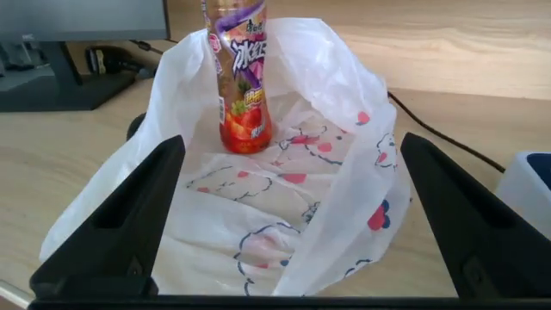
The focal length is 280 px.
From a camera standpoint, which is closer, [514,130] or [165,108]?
[165,108]

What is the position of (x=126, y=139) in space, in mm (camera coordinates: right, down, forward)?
(-191, -19, 362)

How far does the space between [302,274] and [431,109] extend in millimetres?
364

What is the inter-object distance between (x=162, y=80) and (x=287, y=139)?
0.517 ft

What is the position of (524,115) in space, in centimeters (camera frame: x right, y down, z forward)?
(35.2, -5.4, 39.2)

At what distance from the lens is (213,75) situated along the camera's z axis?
358mm

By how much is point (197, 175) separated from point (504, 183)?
0.265 meters

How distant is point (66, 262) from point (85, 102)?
1.710 ft

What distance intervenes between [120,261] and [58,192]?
30.1cm

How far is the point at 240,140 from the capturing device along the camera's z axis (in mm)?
322

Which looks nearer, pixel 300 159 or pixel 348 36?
pixel 300 159

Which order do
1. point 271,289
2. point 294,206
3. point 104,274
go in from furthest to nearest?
1. point 294,206
2. point 271,289
3. point 104,274

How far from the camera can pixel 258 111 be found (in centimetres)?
31.4

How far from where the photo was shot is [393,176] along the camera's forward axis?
22.6cm

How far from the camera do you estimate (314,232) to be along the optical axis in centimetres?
17.6

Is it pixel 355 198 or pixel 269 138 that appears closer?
pixel 355 198

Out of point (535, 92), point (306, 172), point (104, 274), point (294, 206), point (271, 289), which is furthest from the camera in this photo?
point (535, 92)

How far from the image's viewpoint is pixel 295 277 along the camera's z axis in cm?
16.4

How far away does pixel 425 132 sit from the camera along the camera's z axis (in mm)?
368

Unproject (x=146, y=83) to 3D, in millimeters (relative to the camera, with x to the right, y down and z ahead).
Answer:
(-267, -149, 585)

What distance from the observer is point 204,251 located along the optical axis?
0.210m

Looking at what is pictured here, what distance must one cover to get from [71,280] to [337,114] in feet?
0.986

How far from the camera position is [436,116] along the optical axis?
0.402 metres
